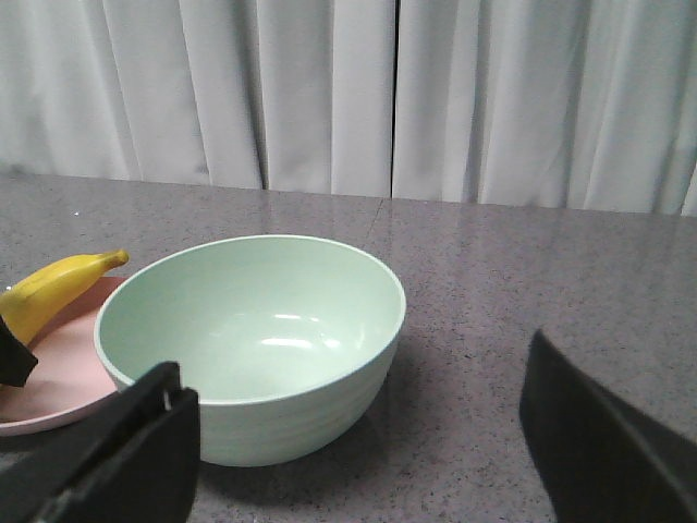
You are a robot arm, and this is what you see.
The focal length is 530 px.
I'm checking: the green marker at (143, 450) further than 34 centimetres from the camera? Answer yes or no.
Not in this picture
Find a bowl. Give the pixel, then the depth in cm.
(257, 337), 44.0 centimetres
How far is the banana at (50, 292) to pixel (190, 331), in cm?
15.3 centimetres
